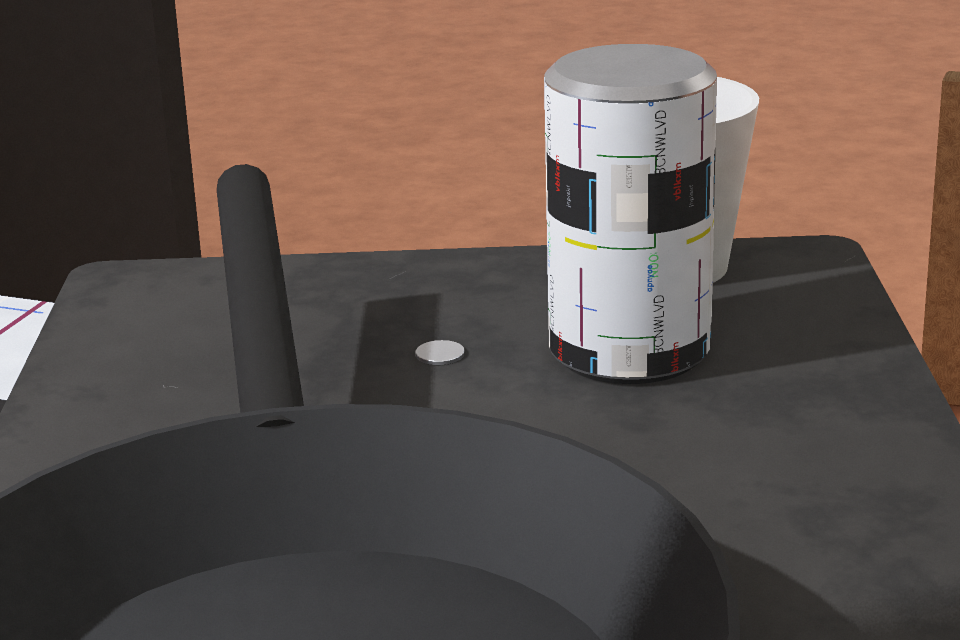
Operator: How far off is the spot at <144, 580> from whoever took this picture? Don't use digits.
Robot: fifty-eight centimetres
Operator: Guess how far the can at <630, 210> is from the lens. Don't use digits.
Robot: sixty-eight centimetres
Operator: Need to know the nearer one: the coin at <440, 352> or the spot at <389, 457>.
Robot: the spot at <389, 457>
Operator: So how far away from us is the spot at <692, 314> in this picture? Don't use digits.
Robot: seventy-one centimetres
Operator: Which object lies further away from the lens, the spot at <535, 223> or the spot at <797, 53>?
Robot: the spot at <797, 53>
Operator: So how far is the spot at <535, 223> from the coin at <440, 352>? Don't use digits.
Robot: two hundred thirty-six centimetres
